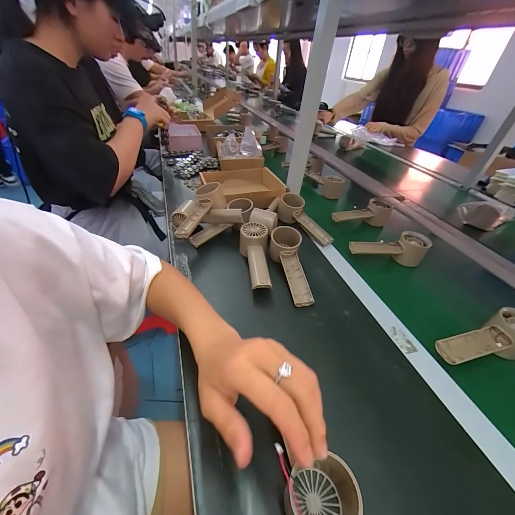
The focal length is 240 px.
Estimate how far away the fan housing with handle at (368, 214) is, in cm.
63.1
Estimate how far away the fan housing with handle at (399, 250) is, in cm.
52.2
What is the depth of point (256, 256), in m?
0.429
